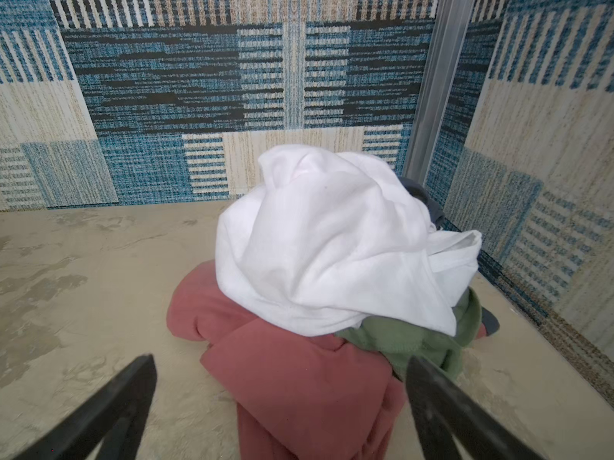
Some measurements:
Which lies at a shorter distance from the camera: the point at column 75, row 350 or the point at column 406, row 40? the point at column 75, row 350
Where along the depth axis is the point at column 513, row 288, counting from the camera in mm? roughly 350 mm
How far into the scene is the point at column 215, row 138, counting from the camera in mm? roughly 443 mm
